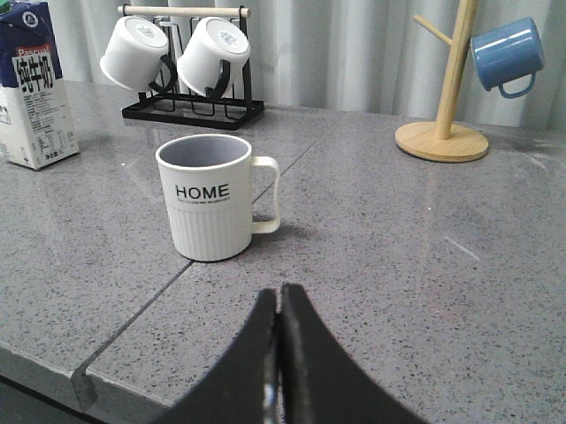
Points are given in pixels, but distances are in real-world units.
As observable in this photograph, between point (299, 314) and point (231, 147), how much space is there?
323mm

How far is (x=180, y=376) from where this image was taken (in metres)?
0.288

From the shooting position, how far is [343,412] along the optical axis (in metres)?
0.063

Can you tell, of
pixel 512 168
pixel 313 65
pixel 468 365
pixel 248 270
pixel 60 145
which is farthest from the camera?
pixel 313 65

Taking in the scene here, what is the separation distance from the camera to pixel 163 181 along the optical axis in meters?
0.369

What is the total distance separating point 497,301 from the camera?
345mm

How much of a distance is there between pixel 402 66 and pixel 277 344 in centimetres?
74.5

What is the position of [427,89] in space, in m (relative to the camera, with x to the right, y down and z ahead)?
(0.247, -0.189, 0.736)

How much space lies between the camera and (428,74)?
725 millimetres

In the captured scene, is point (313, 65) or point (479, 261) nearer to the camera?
point (479, 261)

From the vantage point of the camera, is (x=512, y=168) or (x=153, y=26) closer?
(x=512, y=168)

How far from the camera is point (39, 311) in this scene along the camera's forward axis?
346 mm

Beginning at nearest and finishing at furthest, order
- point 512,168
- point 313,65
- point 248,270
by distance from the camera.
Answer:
point 248,270 → point 512,168 → point 313,65

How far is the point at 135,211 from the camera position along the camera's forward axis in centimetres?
48.3

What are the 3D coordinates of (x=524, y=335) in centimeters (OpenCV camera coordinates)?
(17.5, 9.6, 31.5)

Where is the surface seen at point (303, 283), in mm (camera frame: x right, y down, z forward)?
(20, 69, 368)

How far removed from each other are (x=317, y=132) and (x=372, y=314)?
41.6cm

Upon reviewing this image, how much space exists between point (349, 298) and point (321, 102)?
1.818 feet

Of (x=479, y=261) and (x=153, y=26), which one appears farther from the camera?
(x=153, y=26)

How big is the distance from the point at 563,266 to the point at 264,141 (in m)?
0.418

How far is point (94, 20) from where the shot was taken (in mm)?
927

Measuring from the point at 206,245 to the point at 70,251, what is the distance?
140 mm

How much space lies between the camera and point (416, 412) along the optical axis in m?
0.263
